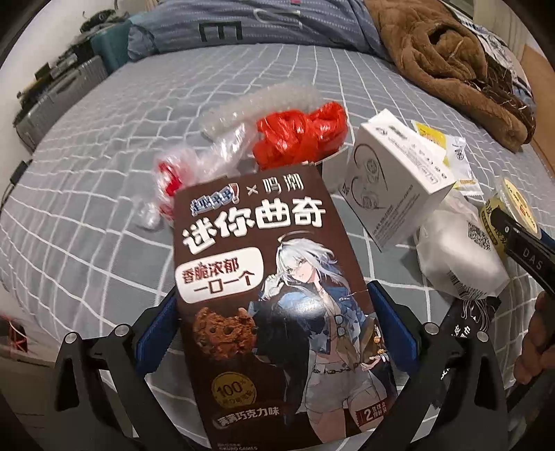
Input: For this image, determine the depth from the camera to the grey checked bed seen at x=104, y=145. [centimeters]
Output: It's roughly 23 centimetres from the lens.
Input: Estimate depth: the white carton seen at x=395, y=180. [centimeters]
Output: About 12 centimetres from the camera.
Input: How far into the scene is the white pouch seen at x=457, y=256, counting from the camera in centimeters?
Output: The white pouch seen at x=457, y=256 sits about 11 centimetres away.
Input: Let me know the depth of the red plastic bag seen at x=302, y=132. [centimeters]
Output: 15 centimetres or so.
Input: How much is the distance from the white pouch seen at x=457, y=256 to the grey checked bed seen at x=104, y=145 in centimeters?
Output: I get 43 centimetres.
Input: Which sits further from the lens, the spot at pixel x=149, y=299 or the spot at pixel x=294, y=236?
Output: It would be the spot at pixel x=149, y=299.
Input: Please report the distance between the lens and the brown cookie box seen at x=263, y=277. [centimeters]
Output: Somewhere near 9 centimetres.
